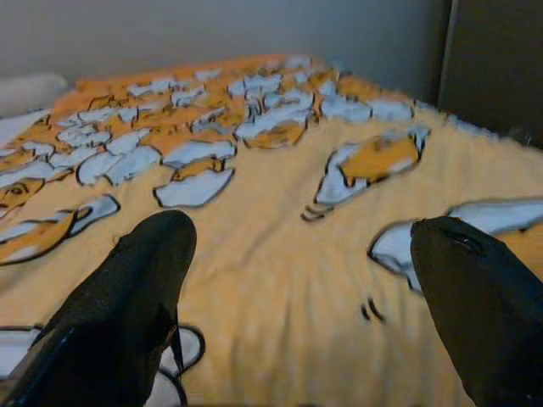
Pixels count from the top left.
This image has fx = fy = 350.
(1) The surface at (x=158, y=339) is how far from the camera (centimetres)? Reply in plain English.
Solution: The range from the camera to the surface at (x=158, y=339) is 7.4 cm.
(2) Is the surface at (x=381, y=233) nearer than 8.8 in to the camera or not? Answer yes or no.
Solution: No
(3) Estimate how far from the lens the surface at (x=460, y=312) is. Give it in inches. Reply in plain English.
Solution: The distance between the lens and the surface at (x=460, y=312) is 3.0 in.
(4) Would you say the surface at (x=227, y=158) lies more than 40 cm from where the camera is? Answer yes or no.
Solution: Yes
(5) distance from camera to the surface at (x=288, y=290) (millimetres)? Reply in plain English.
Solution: The distance between the lens and the surface at (x=288, y=290) is 297 mm.
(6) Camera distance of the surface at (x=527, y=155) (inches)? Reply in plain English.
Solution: In camera coordinates, the surface at (x=527, y=155) has a depth of 17.4 in.
